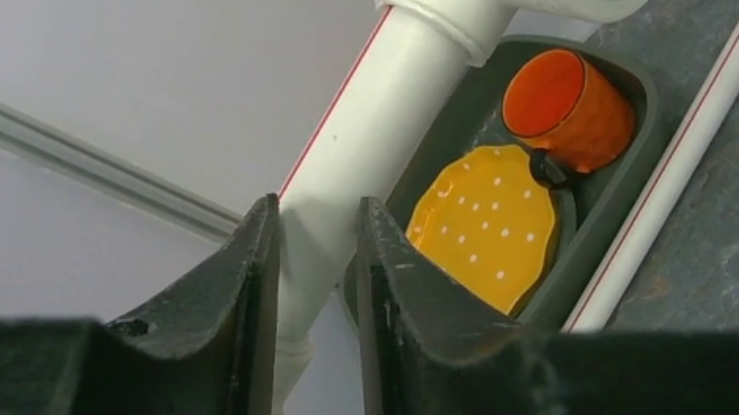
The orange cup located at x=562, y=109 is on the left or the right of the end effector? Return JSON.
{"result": "right"}
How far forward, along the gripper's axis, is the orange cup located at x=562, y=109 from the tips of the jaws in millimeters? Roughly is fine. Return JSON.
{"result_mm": 267}
